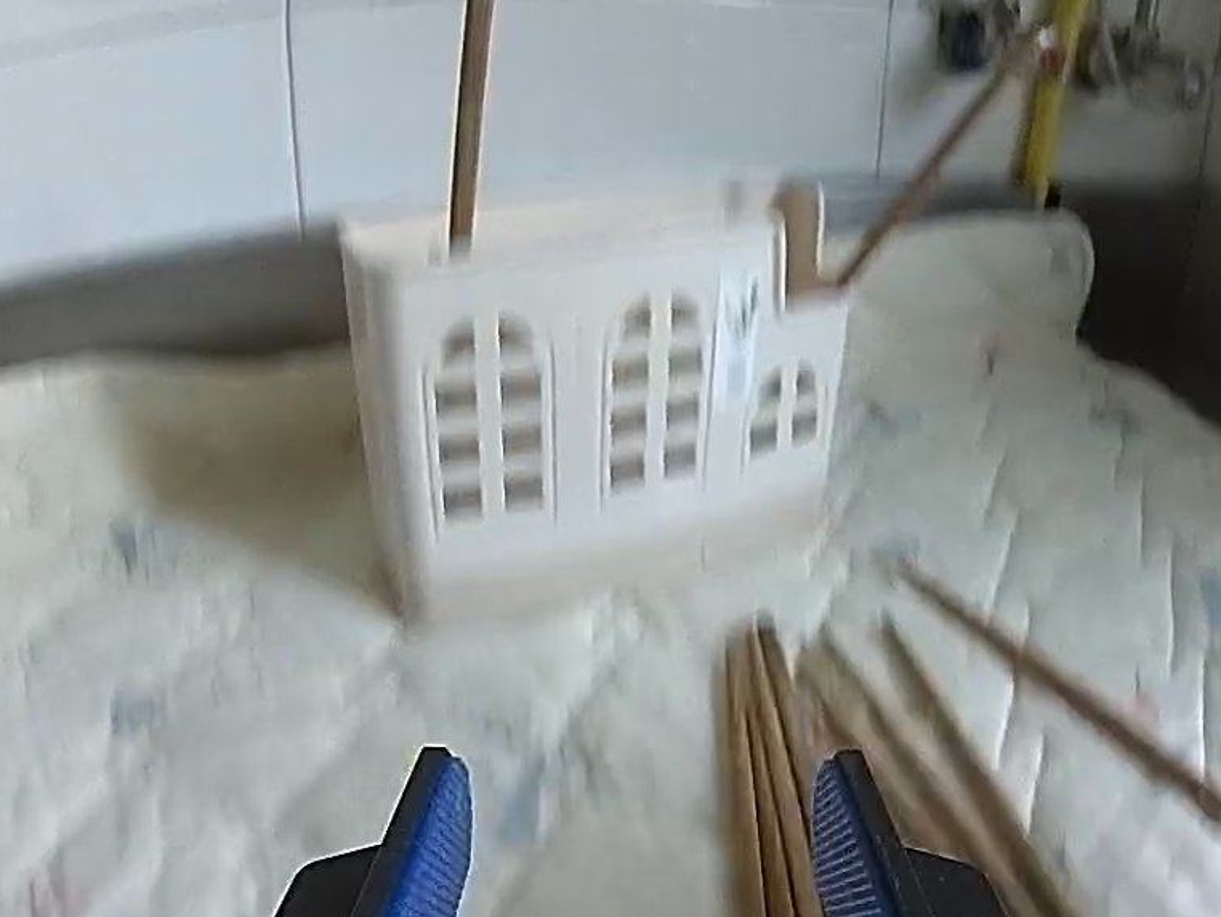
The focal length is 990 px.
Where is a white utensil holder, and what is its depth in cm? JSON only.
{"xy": [601, 433], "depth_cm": 34.9}
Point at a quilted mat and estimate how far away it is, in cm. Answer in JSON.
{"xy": [72, 642], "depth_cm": 34.2}
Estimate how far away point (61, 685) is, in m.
0.321
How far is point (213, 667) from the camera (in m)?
0.336
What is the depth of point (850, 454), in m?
0.491
